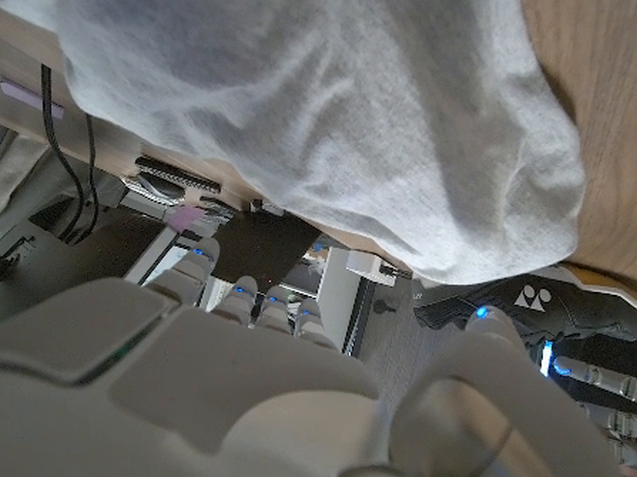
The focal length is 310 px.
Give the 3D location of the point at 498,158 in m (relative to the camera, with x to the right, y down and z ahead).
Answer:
(0.082, -0.033, 0.140)

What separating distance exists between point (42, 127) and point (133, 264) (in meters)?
0.477

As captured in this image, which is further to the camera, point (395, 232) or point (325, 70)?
point (395, 232)

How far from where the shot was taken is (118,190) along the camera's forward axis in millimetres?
1244

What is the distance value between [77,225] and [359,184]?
69.3 centimetres

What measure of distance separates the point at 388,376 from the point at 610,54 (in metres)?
1.988

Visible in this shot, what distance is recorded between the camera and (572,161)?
0.512ft

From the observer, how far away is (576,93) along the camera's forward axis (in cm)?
14.7

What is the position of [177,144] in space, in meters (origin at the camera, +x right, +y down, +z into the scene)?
(-0.074, -0.045, 0.173)

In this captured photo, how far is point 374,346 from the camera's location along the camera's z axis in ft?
6.540

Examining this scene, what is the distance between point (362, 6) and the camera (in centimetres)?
11.0

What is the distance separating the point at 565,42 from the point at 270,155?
12.9 centimetres

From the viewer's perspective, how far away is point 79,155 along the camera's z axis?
2.950ft

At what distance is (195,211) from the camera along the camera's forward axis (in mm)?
567

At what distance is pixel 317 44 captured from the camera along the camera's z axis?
11.5 centimetres

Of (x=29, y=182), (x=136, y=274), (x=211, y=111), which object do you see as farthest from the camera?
(x=29, y=182)

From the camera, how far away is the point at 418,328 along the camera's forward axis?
1.884 metres

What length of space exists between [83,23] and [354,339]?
6.836ft

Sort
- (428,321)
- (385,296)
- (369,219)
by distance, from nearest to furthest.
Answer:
(369,219)
(428,321)
(385,296)

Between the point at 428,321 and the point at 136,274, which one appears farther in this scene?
the point at 136,274

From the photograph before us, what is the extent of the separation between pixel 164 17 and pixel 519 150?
152mm

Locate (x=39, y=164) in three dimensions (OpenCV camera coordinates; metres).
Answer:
(-0.924, -0.225, 1.111)

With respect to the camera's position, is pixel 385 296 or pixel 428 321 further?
pixel 385 296
